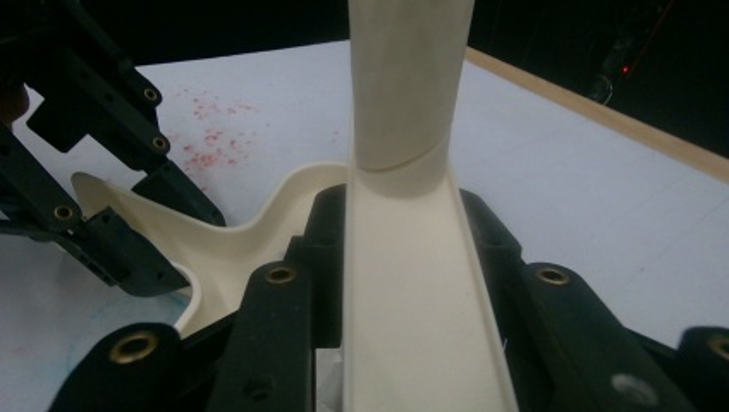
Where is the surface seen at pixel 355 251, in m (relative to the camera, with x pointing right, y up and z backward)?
(-0.002, -0.010, -0.081)

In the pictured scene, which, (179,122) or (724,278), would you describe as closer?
(724,278)

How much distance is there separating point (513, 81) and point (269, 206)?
0.38 m

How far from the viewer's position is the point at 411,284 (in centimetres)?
7.5

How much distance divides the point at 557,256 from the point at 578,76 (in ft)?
5.08

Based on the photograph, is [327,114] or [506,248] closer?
[506,248]

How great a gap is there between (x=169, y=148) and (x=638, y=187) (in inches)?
11.92

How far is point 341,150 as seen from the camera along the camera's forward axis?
0.27m

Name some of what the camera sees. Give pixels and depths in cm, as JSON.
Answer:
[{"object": "dustpan", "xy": [232, 239], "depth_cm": 16.6}, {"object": "brush", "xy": [413, 284], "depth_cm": 7.5}]

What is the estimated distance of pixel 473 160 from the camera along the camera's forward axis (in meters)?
0.28

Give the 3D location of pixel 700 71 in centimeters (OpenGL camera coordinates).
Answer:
(119.4, 47.8, -131.8)

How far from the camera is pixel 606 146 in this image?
0.31 m

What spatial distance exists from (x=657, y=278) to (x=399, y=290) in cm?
20.2

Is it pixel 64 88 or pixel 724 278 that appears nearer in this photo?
pixel 64 88

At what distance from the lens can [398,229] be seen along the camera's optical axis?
86 mm

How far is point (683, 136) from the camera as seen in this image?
1405 mm

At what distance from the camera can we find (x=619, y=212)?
24.6 cm

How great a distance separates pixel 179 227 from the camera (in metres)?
0.16
